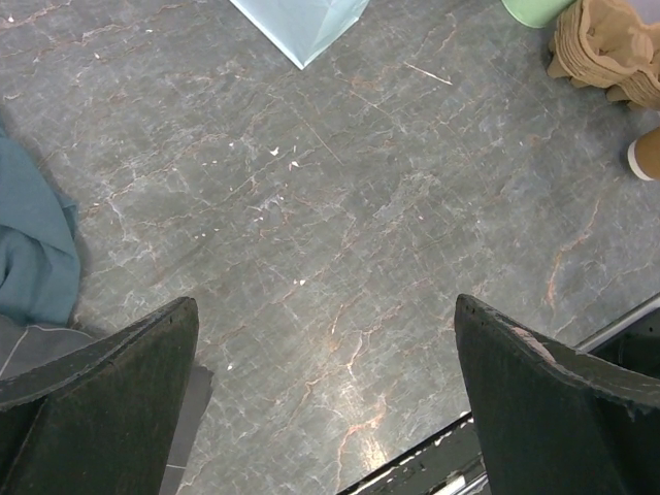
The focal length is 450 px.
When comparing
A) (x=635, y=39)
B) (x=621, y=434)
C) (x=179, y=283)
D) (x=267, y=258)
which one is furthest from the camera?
(x=635, y=39)

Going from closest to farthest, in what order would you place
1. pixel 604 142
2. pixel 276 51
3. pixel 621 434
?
pixel 621 434 < pixel 276 51 < pixel 604 142

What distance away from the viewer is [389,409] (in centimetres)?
47.3

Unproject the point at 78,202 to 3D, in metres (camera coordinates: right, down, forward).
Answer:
(-0.234, -0.042, 0.414)

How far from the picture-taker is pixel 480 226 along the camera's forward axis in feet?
1.793

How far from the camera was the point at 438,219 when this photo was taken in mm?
530

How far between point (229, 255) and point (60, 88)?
0.227m

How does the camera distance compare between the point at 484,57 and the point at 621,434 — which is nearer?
the point at 621,434

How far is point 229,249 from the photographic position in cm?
45.0

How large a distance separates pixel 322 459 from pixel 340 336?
122 mm

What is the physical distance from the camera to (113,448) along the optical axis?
9.0 cm

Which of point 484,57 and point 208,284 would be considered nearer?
point 208,284

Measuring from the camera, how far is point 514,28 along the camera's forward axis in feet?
2.033

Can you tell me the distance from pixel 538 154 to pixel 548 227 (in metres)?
0.100

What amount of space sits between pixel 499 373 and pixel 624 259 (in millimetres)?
622

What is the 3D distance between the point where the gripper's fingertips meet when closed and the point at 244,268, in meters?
0.313

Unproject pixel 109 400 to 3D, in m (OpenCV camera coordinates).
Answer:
(-0.044, 0.031, 0.089)

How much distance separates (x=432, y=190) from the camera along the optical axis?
53.5 cm

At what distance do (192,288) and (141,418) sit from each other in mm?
341

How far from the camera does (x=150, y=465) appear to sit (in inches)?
4.26

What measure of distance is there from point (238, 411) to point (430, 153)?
0.363 meters

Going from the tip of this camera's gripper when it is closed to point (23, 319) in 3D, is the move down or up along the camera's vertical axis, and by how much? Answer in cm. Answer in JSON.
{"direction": "down", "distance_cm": 4.0}

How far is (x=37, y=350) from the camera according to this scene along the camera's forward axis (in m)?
0.345

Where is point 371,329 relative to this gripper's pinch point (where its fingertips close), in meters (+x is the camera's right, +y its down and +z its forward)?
(0.047, 0.069, 0.333)

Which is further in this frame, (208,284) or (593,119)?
(593,119)

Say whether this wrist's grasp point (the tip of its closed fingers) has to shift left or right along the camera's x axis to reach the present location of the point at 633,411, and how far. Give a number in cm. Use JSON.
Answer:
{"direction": "right", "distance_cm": 4.4}

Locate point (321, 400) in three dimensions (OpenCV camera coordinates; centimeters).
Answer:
(-0.9, 15.6, 45.3)
